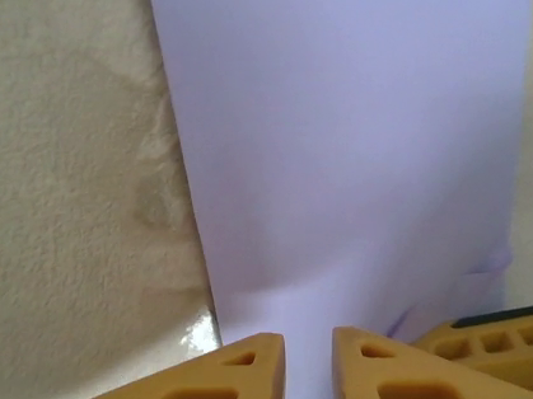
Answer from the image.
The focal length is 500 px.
The off-center distance of the tall rectangle at (344, 97) from the gripper centerline is 8 millimetres right.
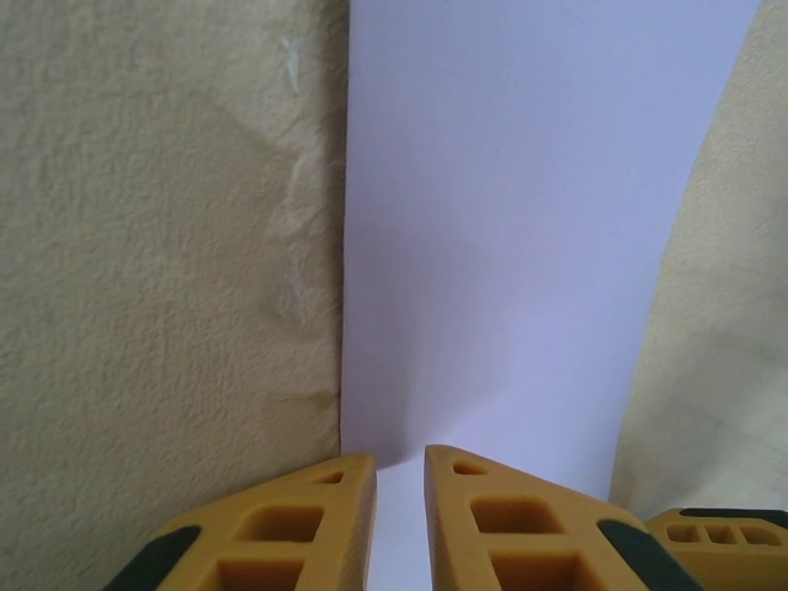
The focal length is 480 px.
The off-center distance of the paper at (517, 246) from the gripper centerline is 25 millimetres right.
